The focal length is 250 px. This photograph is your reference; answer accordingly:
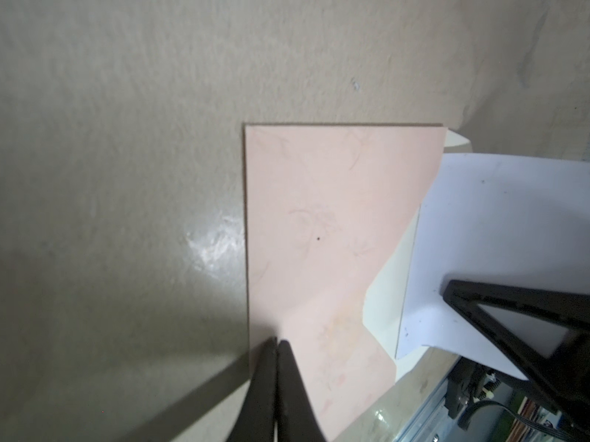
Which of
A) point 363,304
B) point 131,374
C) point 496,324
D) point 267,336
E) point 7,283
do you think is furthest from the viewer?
point 496,324

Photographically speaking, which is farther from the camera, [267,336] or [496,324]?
[496,324]

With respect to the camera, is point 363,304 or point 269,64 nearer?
point 269,64

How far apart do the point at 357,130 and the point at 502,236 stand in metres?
0.106

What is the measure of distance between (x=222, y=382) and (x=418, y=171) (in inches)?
4.63

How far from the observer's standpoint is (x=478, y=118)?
14.4cm

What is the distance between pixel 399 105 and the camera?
0.327 ft

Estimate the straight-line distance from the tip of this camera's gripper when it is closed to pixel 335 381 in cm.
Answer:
5.2

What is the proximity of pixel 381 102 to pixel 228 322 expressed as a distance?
0.090 metres

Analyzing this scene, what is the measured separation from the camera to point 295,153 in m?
0.076

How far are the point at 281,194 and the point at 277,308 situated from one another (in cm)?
3.9

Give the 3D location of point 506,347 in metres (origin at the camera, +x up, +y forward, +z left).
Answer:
(-0.065, 0.149, -0.116)

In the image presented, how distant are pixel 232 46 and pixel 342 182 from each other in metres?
0.054

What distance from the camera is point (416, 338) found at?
17.6cm

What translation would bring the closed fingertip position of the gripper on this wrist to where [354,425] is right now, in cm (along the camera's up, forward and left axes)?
(-7.1, 6.6, -4.5)

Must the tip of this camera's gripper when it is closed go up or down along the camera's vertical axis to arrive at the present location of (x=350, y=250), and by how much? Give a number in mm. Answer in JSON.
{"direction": "up", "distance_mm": 37}

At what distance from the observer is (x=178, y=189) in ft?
0.192

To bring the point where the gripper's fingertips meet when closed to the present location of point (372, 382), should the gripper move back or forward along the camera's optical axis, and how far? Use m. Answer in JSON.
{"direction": "forward", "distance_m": 0.063}

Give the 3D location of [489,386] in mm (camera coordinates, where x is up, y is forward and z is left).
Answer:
(-187, 327, -234)

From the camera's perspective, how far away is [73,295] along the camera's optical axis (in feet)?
0.169

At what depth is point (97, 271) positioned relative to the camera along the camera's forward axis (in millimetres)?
53

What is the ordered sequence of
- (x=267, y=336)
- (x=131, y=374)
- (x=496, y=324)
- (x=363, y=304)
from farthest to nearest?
(x=496, y=324)
(x=363, y=304)
(x=267, y=336)
(x=131, y=374)

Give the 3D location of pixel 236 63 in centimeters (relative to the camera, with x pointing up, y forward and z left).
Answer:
(3.6, 5.9, 1.4)

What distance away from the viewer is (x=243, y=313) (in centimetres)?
8.2

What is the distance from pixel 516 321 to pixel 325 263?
0.405 feet

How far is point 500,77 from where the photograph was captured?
147mm

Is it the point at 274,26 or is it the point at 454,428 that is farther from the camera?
the point at 454,428
